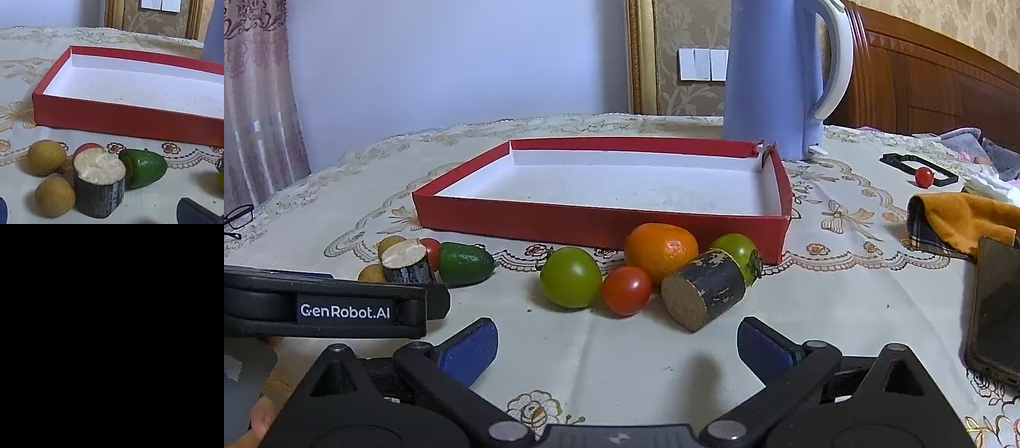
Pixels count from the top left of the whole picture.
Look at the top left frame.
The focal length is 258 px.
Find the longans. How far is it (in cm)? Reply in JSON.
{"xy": [54, 196], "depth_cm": 15.5}
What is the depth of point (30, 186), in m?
0.185
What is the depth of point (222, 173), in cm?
18.2
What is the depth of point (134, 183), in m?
0.182
